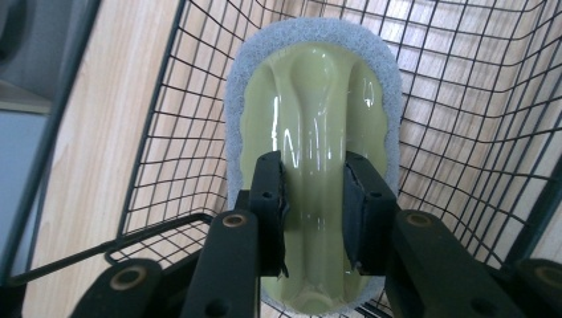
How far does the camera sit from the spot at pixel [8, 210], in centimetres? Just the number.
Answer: 106.2
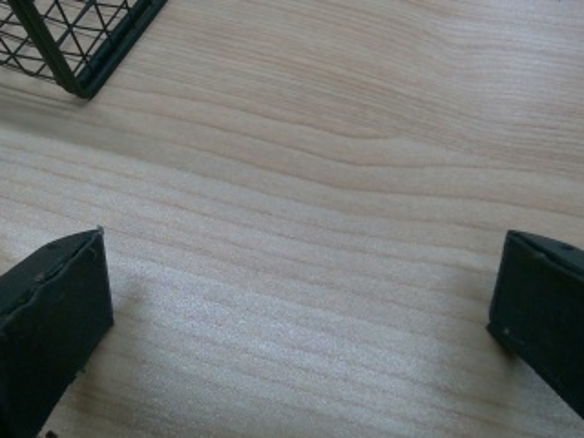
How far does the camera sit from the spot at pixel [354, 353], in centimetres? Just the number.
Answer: 9.4
